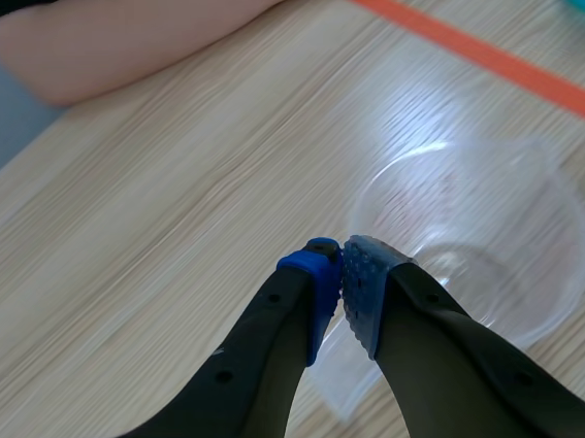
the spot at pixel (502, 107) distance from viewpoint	0.274 meters.
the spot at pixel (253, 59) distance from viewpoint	0.375 meters.
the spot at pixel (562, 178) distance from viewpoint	0.240 meters.
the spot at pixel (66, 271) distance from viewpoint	0.341 meters.
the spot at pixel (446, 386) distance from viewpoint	0.071 meters.
